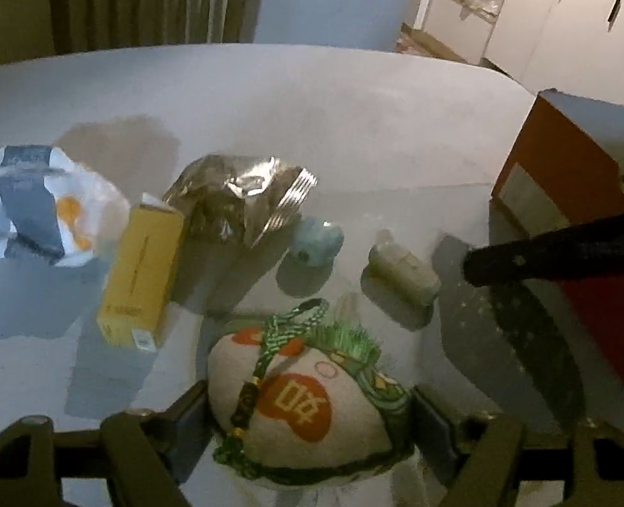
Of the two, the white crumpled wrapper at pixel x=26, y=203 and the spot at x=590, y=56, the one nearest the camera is the white crumpled wrapper at pixel x=26, y=203.
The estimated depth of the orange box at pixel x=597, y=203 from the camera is 28.4 cm.
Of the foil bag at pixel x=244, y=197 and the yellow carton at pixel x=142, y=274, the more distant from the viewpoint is the foil bag.
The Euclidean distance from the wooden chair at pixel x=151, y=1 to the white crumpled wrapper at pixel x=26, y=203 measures 88.9 cm.
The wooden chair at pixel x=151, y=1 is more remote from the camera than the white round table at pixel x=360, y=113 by 46.9 cm.
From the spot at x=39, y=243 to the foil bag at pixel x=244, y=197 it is 12.3 cm.
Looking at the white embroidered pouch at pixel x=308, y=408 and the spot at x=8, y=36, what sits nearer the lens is the white embroidered pouch at pixel x=308, y=408.
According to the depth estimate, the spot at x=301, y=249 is 28.1 cm from the camera.
